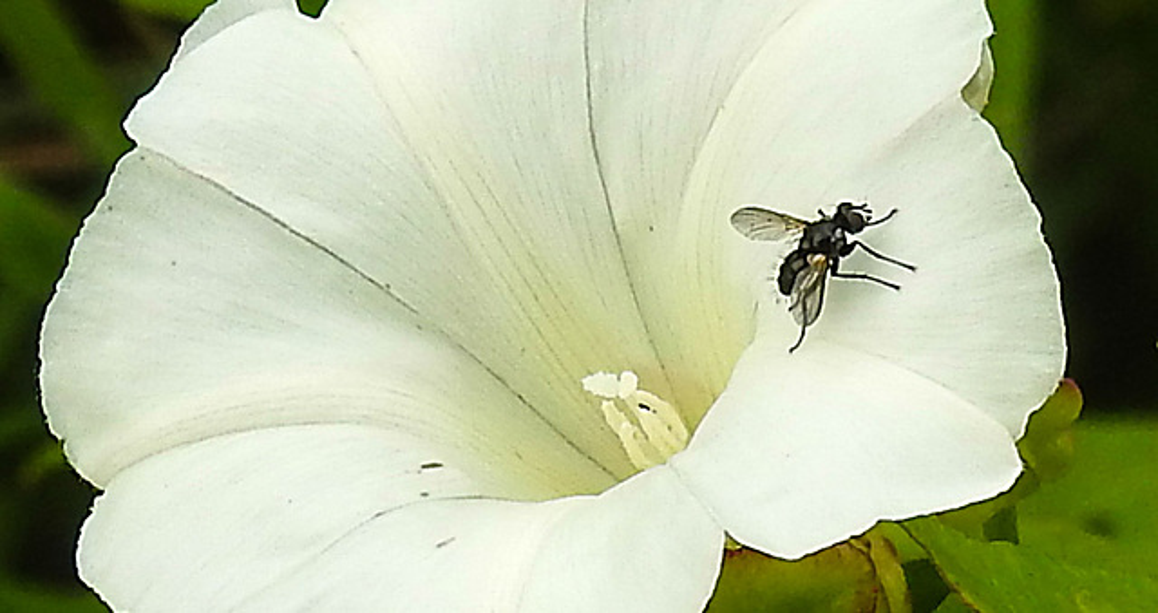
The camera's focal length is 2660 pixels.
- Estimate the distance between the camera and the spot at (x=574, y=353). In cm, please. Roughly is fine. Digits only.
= 18
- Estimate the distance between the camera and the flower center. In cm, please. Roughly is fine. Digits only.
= 18
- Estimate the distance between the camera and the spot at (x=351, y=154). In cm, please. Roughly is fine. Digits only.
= 17
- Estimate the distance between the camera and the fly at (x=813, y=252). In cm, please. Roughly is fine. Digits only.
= 15
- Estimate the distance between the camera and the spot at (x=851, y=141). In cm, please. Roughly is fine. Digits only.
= 15
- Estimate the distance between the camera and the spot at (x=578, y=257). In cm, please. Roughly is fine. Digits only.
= 17
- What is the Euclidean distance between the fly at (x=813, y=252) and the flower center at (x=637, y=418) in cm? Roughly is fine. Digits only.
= 3
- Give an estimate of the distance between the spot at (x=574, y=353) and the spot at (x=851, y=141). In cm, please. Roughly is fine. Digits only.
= 3
